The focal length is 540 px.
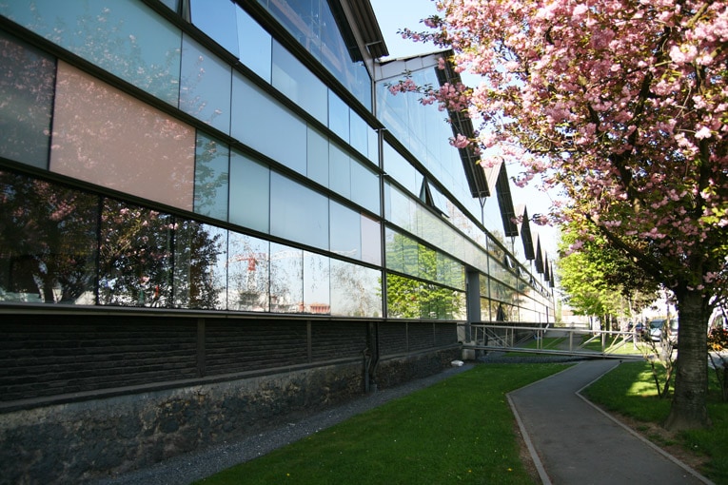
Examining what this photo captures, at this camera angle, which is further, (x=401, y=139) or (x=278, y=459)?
(x=401, y=139)

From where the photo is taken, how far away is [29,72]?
19.8ft

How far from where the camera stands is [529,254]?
49.3m

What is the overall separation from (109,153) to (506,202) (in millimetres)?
35164

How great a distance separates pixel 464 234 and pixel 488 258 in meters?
5.62

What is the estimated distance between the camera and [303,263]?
11.4 m

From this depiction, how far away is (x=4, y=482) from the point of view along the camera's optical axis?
528 cm

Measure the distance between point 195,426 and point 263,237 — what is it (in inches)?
140

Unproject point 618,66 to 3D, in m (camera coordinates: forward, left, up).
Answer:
(7.37, -3.48, 2.42)

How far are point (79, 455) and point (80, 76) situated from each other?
4511 mm

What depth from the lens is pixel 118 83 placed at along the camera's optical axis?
707cm

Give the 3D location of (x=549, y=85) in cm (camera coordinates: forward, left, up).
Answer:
(789, -272, 231)

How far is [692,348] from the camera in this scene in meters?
8.60

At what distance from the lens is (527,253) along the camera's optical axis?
159 feet

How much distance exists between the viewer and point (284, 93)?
11281 mm

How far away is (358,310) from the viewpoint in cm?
1391

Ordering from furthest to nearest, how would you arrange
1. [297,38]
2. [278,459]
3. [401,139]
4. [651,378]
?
[401,139]
[651,378]
[297,38]
[278,459]

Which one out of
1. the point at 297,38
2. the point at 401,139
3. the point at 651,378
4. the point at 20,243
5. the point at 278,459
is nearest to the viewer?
the point at 20,243

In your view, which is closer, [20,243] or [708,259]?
[20,243]

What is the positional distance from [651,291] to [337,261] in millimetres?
7253

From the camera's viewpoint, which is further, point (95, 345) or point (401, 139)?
point (401, 139)

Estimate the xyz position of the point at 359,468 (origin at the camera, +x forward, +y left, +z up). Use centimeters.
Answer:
(664, 6, -279)

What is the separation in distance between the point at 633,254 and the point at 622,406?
12.0 ft
